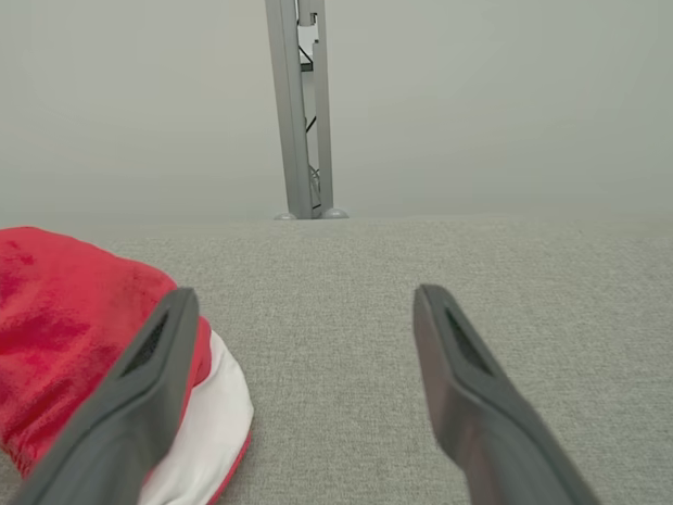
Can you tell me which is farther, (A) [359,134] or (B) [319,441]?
(A) [359,134]

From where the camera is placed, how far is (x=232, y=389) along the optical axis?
247mm

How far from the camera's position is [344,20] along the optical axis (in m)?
0.65

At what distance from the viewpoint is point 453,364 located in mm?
86

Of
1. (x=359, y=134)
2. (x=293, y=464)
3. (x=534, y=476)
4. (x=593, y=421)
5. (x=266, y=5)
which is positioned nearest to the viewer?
(x=534, y=476)

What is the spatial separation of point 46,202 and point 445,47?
60.2cm

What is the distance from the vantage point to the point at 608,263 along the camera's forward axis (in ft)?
1.26

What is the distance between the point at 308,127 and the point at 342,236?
33.7cm

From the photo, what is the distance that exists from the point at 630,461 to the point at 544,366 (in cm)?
6.2

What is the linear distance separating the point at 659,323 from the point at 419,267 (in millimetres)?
145

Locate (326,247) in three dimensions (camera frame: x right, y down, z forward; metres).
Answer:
(-0.009, -0.004, 0.417)

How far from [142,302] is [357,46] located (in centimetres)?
53.6

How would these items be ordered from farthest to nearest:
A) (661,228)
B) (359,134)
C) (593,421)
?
1. (359,134)
2. (661,228)
3. (593,421)

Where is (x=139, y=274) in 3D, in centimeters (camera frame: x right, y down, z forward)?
(-8.7, 0.9, 22.9)

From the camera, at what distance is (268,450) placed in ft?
0.79

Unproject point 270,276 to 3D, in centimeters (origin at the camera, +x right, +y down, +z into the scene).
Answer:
(-4.7, 1.7, 37.4)

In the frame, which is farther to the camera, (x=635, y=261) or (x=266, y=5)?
(x=266, y=5)

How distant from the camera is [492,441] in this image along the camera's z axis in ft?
0.24

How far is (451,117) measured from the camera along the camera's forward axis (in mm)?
705

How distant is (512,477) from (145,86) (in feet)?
2.36

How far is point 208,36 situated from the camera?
65.7 cm

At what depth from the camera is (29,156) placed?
2.406 ft
